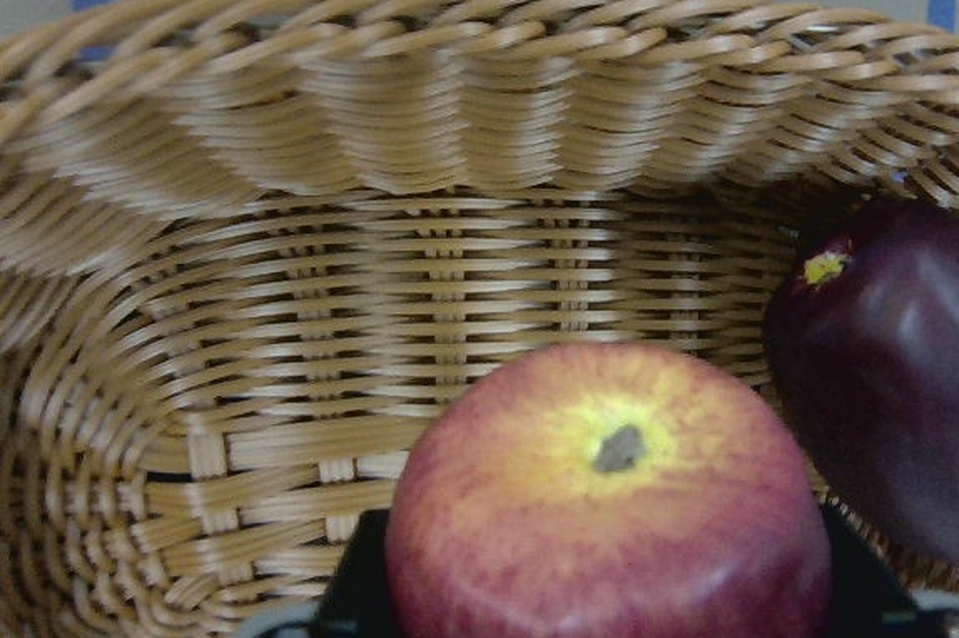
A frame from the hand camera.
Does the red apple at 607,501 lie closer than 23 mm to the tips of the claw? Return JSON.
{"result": false}
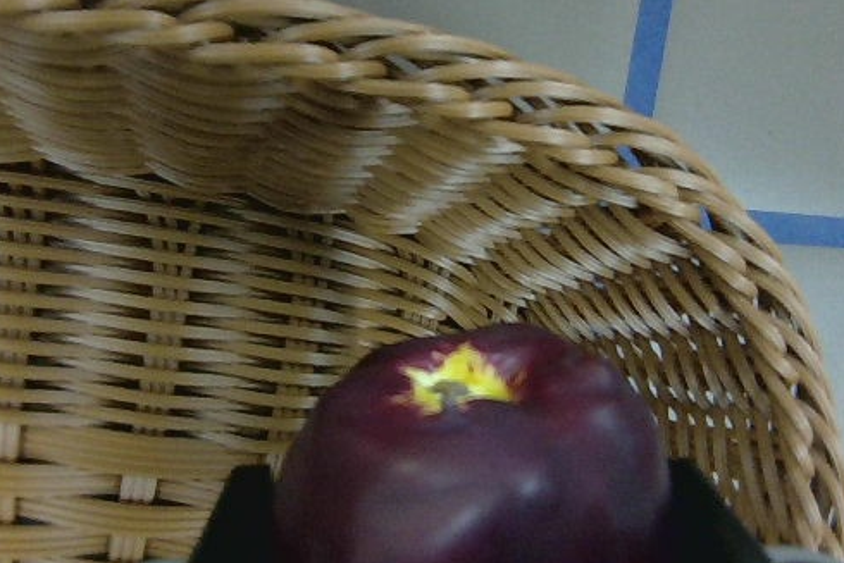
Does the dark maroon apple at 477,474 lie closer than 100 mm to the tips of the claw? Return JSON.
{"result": true}
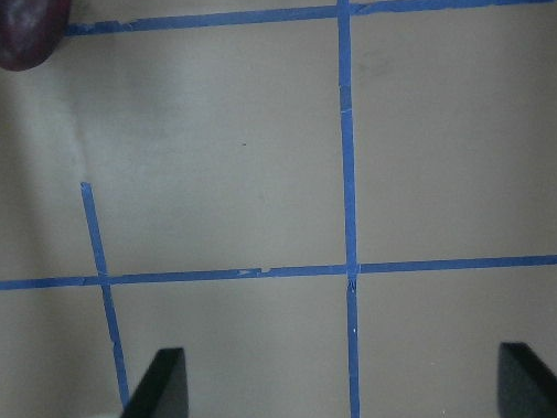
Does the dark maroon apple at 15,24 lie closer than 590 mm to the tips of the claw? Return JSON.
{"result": true}
